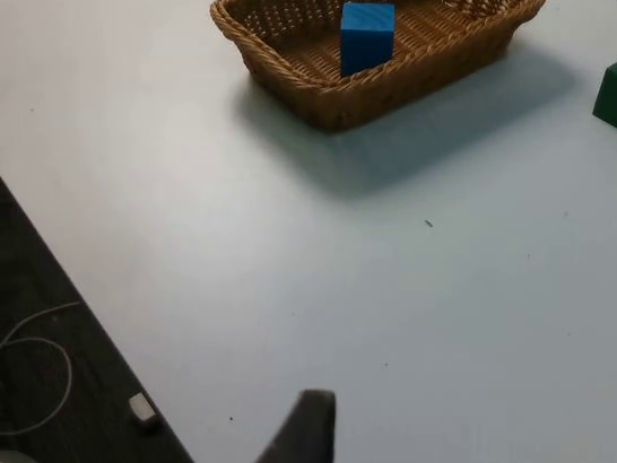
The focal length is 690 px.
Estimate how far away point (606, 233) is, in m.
0.557
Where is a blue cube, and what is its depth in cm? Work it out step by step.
Pixel: (367, 22)
Edges: (342, 39), (394, 41)
Size in pixels = √((394 − 342)² + (41 − 39)²) = 52 px
Actual size ≈ 4.8 cm
Distance = focal length × actual size ÷ size in pixels = 690 × 4.8 ÷ 52 = 63.7 cm
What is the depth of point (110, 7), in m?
0.778
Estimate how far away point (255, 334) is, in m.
0.478
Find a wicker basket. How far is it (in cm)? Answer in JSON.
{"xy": [460, 12], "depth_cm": 77.2}
